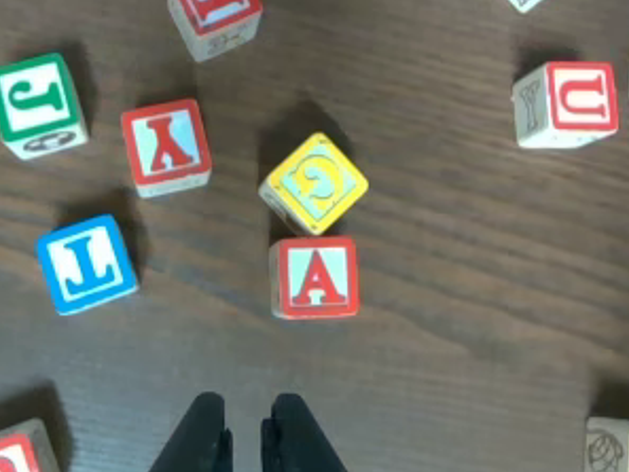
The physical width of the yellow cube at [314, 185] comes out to 3.4 cm.
